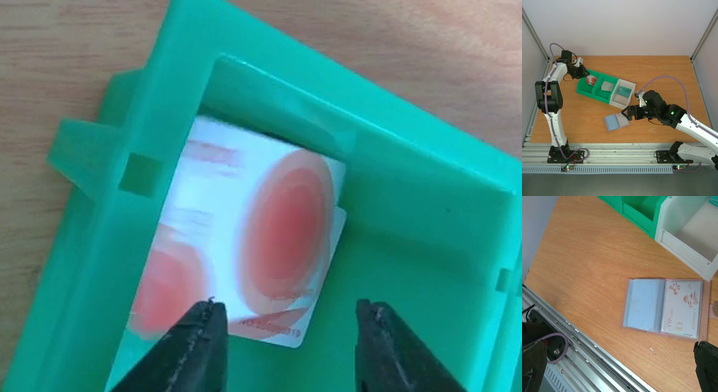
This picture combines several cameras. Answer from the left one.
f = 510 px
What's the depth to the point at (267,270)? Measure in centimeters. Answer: 17.7 centimeters
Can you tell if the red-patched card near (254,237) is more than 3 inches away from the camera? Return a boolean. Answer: true
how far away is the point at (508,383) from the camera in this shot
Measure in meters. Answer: 0.151 meters
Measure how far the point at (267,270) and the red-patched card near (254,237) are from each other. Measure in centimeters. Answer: 1.4 centimeters
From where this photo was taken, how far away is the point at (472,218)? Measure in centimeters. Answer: 15.2 centimeters
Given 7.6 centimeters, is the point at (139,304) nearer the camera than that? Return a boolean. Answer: false
